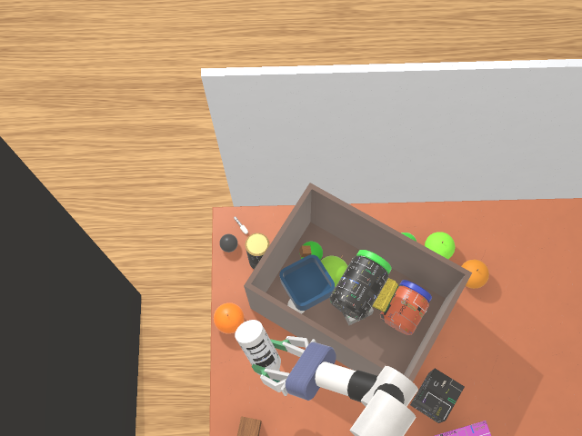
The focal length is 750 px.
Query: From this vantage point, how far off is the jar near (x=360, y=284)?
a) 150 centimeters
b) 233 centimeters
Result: a
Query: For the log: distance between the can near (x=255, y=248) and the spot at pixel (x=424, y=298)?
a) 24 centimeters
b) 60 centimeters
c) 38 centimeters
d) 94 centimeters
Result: c
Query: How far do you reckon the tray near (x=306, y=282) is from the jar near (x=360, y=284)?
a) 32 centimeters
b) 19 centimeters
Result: b
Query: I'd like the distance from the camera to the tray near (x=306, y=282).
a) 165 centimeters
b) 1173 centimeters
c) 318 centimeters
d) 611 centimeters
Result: a
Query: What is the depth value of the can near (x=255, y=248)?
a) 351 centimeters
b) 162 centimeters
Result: b
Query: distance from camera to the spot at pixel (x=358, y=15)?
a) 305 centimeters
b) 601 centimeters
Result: a
